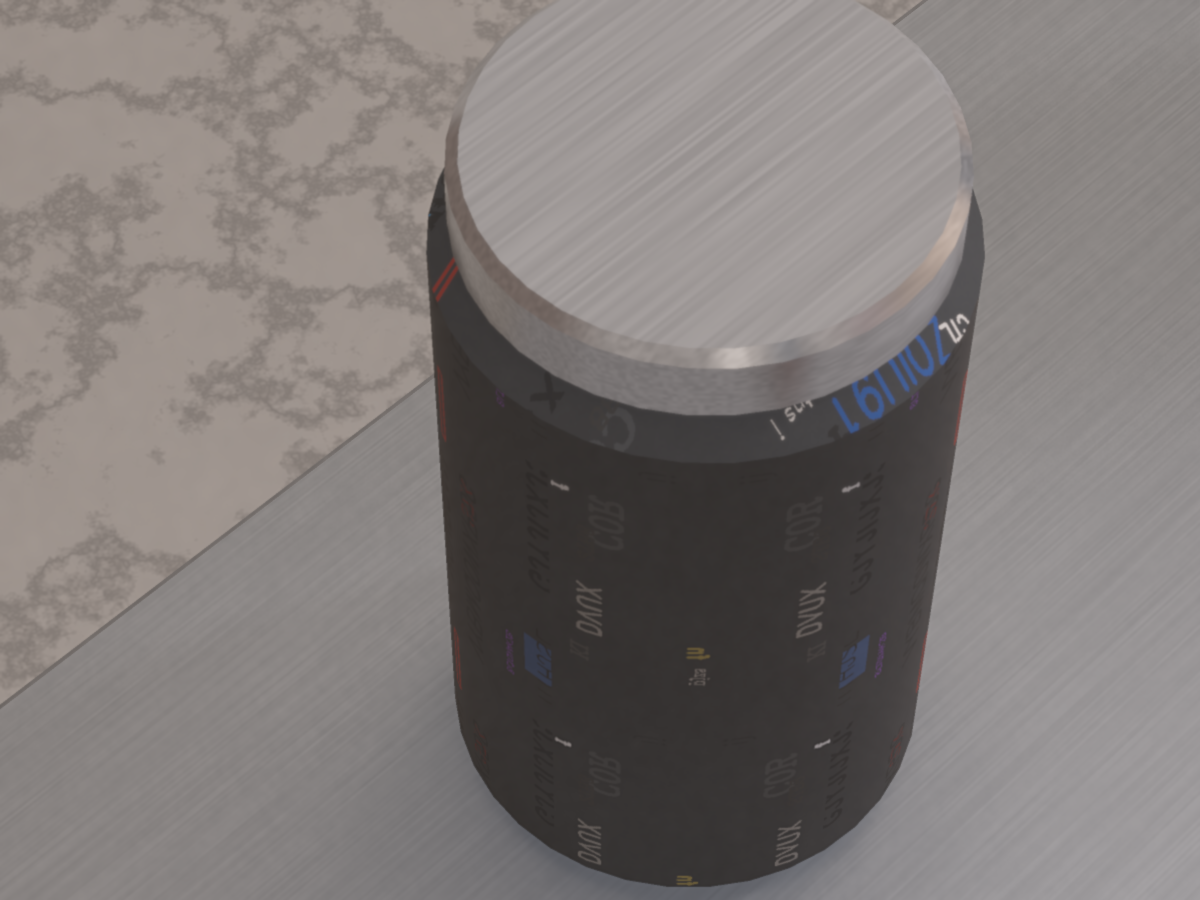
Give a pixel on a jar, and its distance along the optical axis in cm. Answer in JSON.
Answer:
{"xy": [697, 420], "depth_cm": 47.2}

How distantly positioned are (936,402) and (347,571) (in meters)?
0.167

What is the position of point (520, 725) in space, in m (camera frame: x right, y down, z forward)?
(-0.013, 0.046, 0.555)

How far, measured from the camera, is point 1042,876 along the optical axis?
23.03 inches

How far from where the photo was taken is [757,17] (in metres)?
0.496

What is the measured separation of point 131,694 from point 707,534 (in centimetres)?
16.0

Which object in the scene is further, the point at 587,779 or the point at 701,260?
the point at 587,779

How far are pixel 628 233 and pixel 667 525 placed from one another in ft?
0.147

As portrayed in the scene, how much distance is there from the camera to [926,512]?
0.517 meters

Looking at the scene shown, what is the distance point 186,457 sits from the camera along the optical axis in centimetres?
173.3

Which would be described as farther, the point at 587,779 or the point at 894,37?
the point at 587,779

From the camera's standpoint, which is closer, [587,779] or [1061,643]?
[587,779]

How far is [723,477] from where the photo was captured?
47.6cm

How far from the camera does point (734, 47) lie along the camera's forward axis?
49.2cm

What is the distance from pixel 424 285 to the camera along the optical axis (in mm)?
1800

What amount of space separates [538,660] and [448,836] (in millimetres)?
69

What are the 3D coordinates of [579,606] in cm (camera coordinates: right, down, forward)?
(-0.3, 2.4, 51.2)

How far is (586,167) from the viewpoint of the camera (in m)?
0.479
